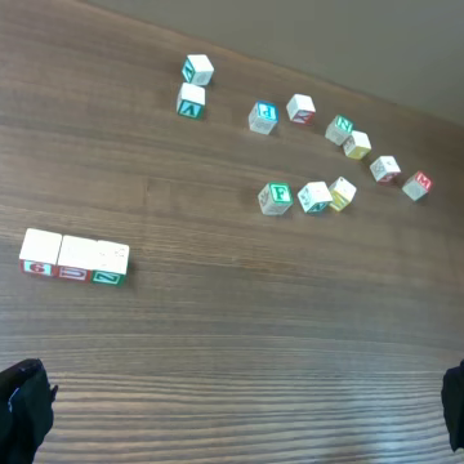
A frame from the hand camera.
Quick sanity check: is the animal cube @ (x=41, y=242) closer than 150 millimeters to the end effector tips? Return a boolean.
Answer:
false
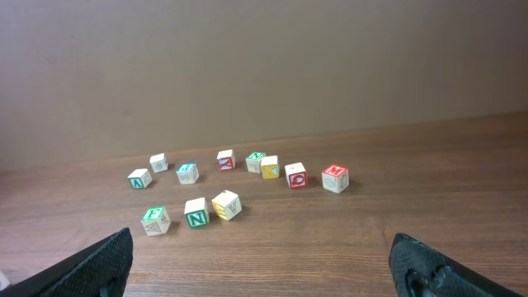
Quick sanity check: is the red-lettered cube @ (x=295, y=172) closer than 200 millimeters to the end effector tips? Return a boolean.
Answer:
false
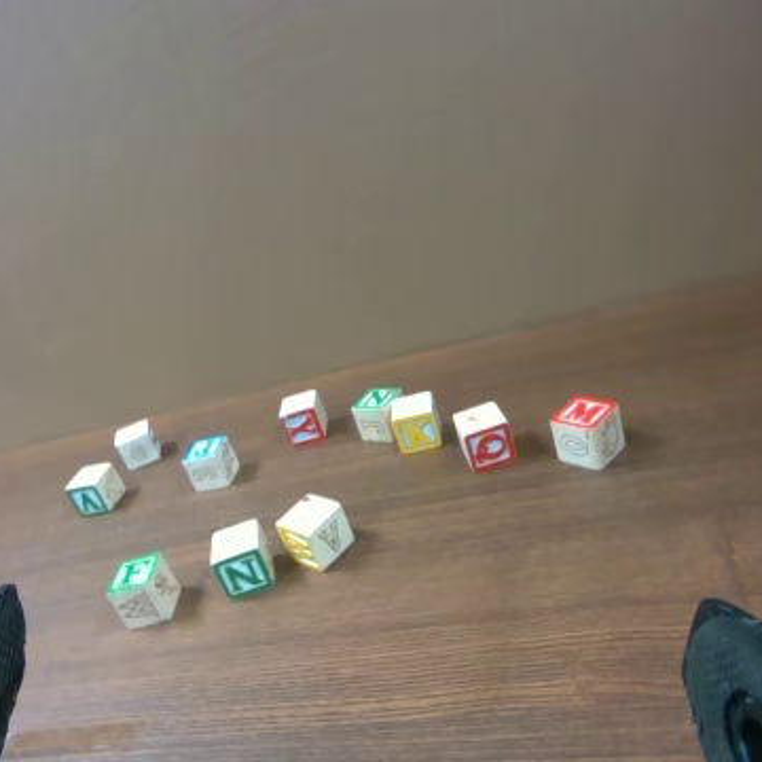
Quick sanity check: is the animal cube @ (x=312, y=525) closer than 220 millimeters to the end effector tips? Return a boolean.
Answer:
false
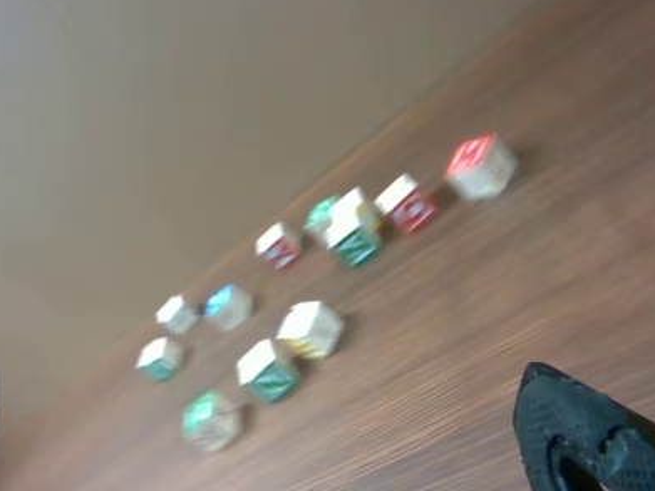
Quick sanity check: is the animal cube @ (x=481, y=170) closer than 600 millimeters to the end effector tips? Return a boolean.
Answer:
true
